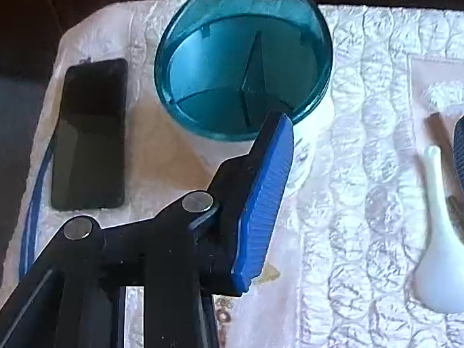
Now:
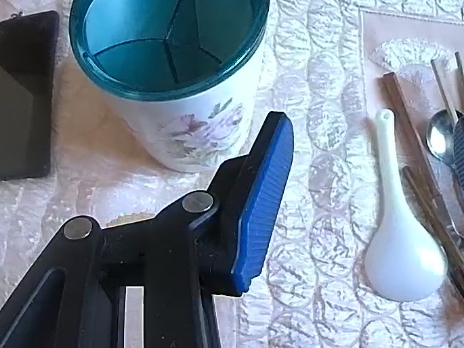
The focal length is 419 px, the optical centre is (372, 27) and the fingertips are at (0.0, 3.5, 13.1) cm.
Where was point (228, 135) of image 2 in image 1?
[295, 170]
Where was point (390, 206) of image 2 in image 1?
[437, 230]
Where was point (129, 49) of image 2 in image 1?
[208, 97]
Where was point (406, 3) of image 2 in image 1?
[449, 49]
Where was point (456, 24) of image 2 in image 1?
out of view
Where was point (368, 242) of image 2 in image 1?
[417, 261]
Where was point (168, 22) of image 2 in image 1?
[241, 73]
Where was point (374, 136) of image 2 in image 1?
[423, 169]
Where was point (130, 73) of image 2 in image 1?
[209, 117]
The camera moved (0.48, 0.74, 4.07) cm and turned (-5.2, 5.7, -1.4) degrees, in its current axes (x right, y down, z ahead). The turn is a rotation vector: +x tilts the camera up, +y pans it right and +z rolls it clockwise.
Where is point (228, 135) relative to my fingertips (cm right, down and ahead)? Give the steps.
In image 1: (295, 170)
Lens distortion: too large to triangulate
Depth by eye ~ 24.8 cm
Right of the camera ~ -9.1 cm
Down from the camera ~ 6.8 cm
From the fingertips = (right, down, depth) - fingertips = (-9.1, 6.8, 24.8) - (0.0, 3.5, 13.1) = (-9.1, 3.3, 11.7) cm
Between the fingers? no
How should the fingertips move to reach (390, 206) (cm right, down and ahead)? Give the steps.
In image 1: (437, 230)
Lens distortion: too large to triangulate
Depth by eye ~ 27.2 cm
Right of the camera ~ 1.3 cm
Down from the camera ~ 12.5 cm
From the fingertips = (right, down, depth) - fingertips = (1.3, 12.5, 27.2) - (0.0, 3.5, 13.1) = (1.3, 9.0, 14.1) cm
Between the fingers? no
